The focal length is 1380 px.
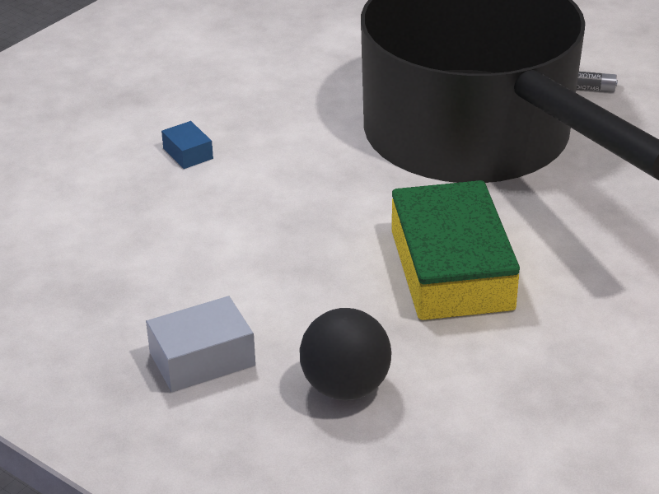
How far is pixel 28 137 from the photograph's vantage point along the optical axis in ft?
3.61

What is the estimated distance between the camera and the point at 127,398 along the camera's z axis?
2.829 feet

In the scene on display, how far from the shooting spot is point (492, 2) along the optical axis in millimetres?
1128

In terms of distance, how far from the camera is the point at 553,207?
1016mm

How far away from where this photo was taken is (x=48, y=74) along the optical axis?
1179 millimetres

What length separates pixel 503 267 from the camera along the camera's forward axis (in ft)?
2.96

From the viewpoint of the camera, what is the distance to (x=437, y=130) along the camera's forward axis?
1019 millimetres

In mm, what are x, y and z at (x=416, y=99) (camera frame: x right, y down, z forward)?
(64, -108, 1011)

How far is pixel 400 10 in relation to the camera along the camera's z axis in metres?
1.11

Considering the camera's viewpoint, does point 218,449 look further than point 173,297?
No

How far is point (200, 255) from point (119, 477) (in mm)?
213

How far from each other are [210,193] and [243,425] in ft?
0.81

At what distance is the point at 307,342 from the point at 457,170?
0.26m

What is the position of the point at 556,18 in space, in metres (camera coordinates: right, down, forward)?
(0.180, -0.181, 1.094)

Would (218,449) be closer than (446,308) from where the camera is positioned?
Yes

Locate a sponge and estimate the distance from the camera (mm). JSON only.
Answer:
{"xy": [454, 250], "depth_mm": 916}

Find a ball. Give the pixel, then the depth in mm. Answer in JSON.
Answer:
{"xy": [345, 354], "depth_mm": 822}

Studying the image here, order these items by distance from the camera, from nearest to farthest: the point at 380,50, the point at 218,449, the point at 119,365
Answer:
the point at 218,449, the point at 119,365, the point at 380,50

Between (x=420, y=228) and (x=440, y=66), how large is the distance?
26.9 cm
